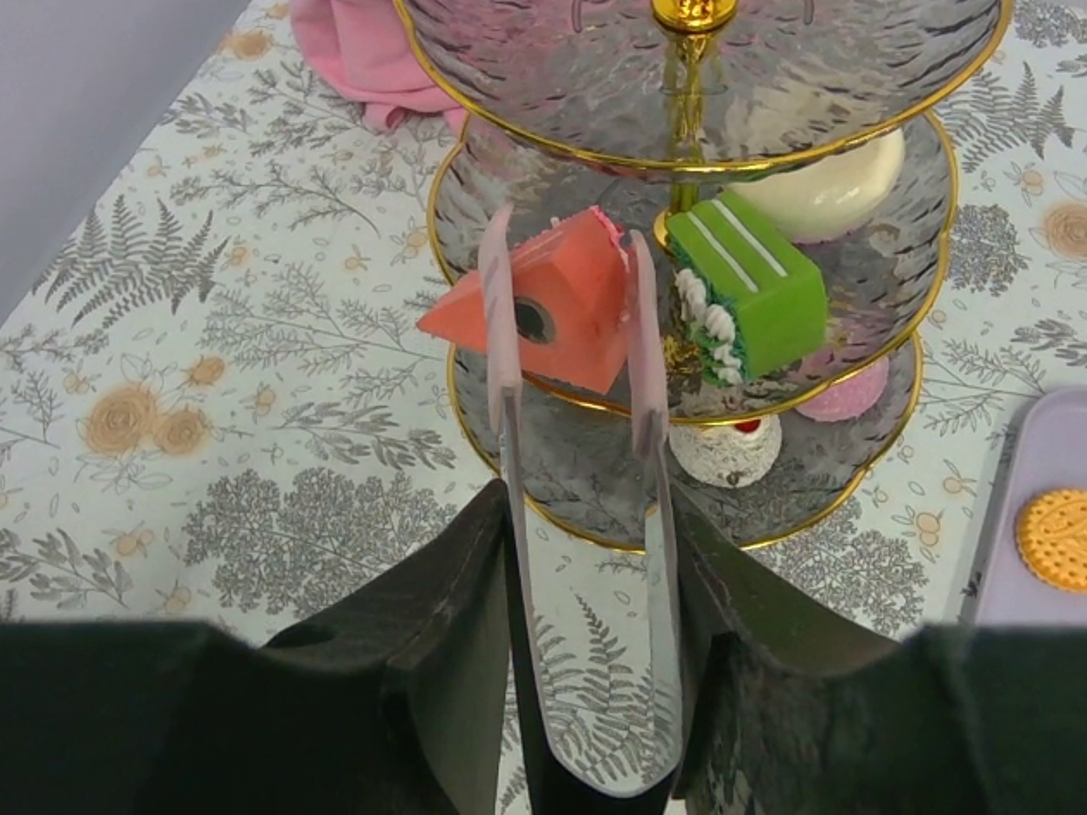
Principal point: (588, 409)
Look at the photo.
[request] What are the coordinates, in centimeters, of the bottom tier in a camera-centered frame with axes x right, y down, z forward?
[reply] -0.2, 3.4, 38.9
[request] The camera defines the axes x right, y down, z forward. What's the position of the green cake relative to it in centimeters?
[reply] 5.2, -3.9, 24.0
